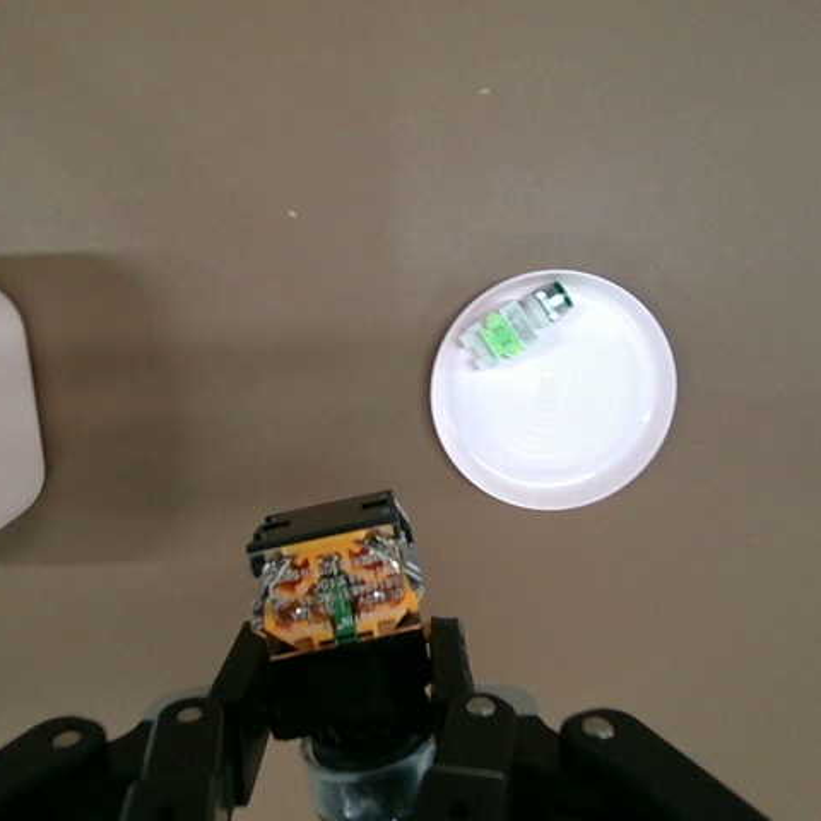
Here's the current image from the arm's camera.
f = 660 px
If you covered the half of the photo that doesn't show the pink plate seen at [572, 438], which half would stay visible, left or right?
A. right
B. left
A
Would the pink plate seen at [572, 438] mostly fit inside a crop of the image's right half?
A. yes
B. no
A
